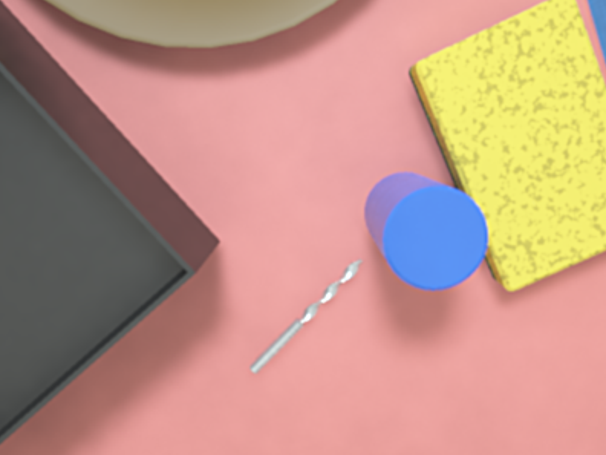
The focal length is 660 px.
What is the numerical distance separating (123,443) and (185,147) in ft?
0.52

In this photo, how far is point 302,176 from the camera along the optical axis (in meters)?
0.32

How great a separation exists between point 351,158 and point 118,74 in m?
0.12

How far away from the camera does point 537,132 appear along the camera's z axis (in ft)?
0.97

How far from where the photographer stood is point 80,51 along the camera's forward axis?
1.039 feet

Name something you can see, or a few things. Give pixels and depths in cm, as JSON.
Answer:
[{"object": "cylinder", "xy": [426, 230], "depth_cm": 24.2}, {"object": "sponge", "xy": [534, 141], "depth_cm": 29.6}]

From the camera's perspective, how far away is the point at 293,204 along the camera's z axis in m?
0.33

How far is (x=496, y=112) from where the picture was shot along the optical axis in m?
0.29

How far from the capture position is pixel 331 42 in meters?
0.32

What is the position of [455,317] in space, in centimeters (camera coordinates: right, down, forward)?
(7.8, 4.6, 33.4)

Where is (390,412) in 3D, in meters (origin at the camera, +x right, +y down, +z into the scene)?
(0.046, 0.098, 0.342)

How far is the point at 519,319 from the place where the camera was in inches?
13.14

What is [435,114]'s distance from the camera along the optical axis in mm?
296
